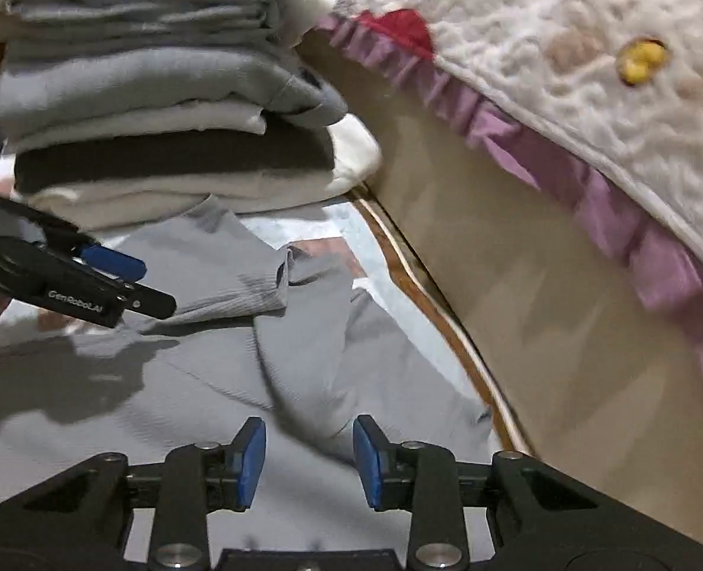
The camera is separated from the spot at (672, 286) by 223 mm.
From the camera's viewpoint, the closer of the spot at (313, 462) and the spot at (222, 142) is the spot at (313, 462).
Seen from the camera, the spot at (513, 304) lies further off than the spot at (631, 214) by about 128 mm.
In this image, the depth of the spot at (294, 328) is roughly 331 mm.
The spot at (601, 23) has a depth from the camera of 229 mm.
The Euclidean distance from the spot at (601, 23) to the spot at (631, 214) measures 135 mm.
